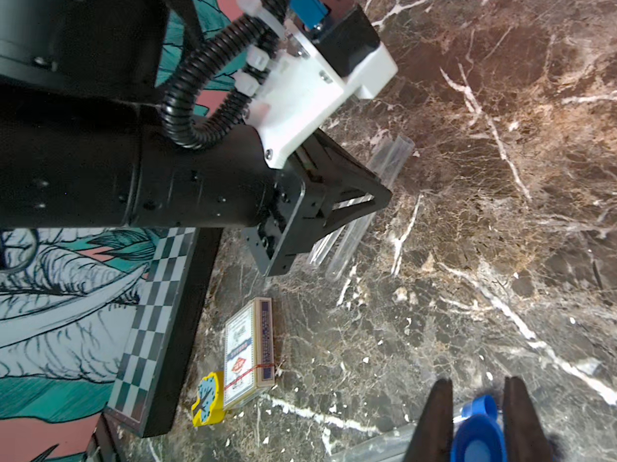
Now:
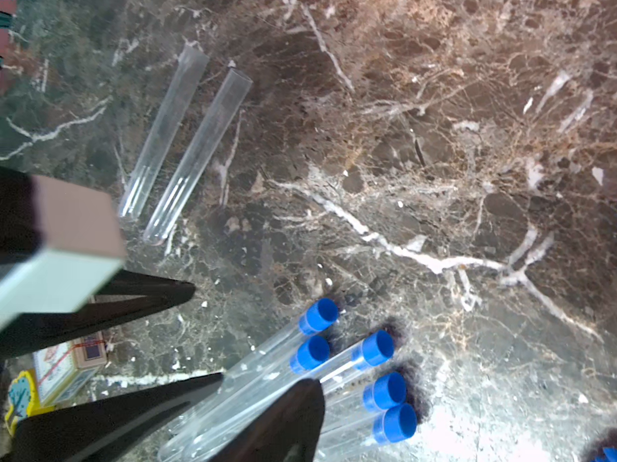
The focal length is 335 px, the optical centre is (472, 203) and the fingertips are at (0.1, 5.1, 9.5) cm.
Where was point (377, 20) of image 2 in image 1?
[560, 141]
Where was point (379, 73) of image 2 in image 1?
[558, 189]
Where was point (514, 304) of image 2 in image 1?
out of view
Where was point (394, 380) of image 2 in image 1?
out of view
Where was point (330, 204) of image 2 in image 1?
[497, 301]
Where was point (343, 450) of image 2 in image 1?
out of view
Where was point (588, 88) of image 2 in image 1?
out of view
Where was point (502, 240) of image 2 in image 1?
out of view
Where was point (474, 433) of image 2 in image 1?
out of view
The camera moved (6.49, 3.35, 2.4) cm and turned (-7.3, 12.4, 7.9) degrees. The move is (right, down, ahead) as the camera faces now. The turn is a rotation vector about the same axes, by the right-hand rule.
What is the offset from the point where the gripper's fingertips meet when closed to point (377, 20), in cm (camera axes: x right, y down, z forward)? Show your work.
In image 1: (560, 141)
Lens distortion: small
Corrected for the turn = (560, 141) rotated by (7.3, -12.4, -7.9) degrees = (475, 91)
Parallax in x = 475 - 377 = 98 px
Pixels from centre = 475 - 472 = 3 px
Depth = (focal length * move right - pixels from centre * move ahead) / parallax = (335 * 6.49 - 3 * 2.4) / 98 = (2174.15 - 7.2) / 98 = 2166.95 / 98 = 22.1 cm
Right of the camera ≈ -6.2 cm
Down from the camera ≈ -11.4 cm
Offset = (right, down, depth) - fingertips = (-6.2, -11.4, 22.1) - (0.1, 5.1, 9.5) = (-6.3, -16.5, 12.6) cm
Would the fingertips close on that exact spot? no
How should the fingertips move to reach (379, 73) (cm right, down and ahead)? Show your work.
In image 1: (558, 189)
Lens distortion: small
Corrected for the turn = (558, 189) rotated by (7.3, -12.4, -7.9) degrees = (479, 140)
Parallax in x = 479 - 379 = 100 px
Pixels from centre = 479 - 472 = 7 px
Depth = (focal length * move right - pixels from centre * move ahead) / parallax = (335 * 6.49 - 7 * 2.4) / 100 = (2174.15 - 16.8) / 100 = 2157.35 / 100 = 21.6 cm
Right of the camera ≈ -6.0 cm
Down from the camera ≈ -7.8 cm
Offset = (right, down, depth) - fingertips = (-6.0, -7.8, 21.6) - (0.1, 5.1, 9.5) = (-6.1, -12.9, 12.1) cm
Would the fingertips close on that exact spot? no
